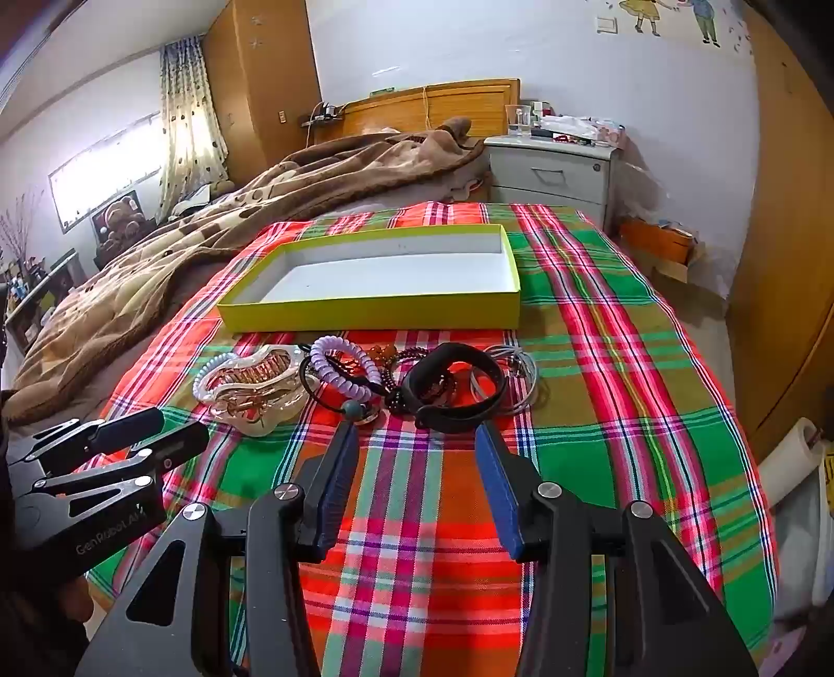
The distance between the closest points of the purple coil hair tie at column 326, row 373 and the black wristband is 1.0 in.
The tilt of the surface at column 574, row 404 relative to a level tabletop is 0°.
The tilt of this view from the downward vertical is 50°.
